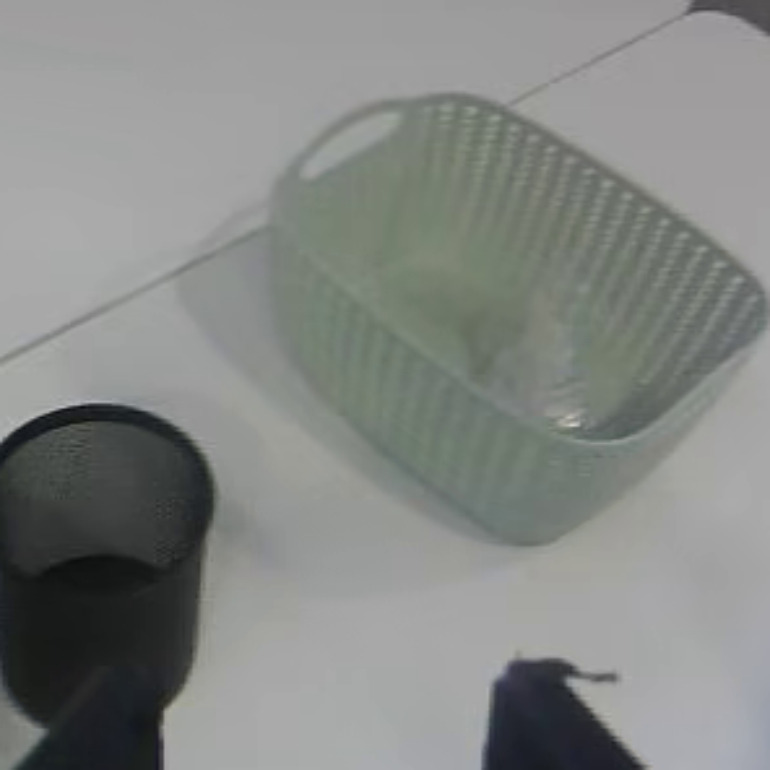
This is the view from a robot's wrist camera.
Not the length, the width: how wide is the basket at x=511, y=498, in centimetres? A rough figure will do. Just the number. 18
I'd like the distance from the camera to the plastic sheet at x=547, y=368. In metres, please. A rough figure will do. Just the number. 0.62
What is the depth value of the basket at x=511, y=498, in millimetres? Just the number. 542
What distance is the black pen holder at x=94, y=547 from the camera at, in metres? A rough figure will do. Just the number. 0.53
